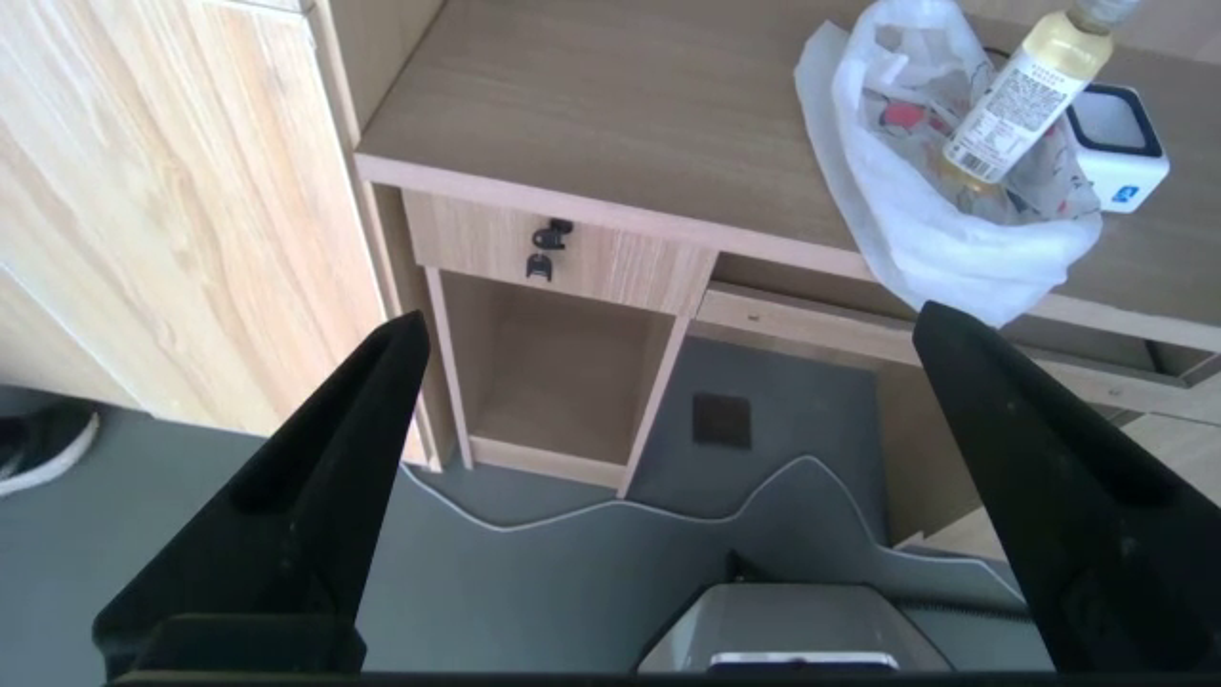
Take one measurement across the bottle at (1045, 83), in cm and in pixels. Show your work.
Physical span ≈ 5.9 cm
Edges: (1012, 58), (1070, 102)
Span in the image = √((1070 − 1012)² + (102 − 58)²) = 73 px
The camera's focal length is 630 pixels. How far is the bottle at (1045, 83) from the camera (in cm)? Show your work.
Distance from the camera = focal length × physical span / span in the image = 630 × 5.9 / 73 = 50.9 cm
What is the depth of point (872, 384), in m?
1.321
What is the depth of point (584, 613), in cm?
102.1
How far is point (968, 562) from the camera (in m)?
1.140
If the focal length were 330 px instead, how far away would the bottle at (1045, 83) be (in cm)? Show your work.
Distance from the camera = focal length × physical span / span in the image = 330 × 5.9 / 73 = 26.7 cm
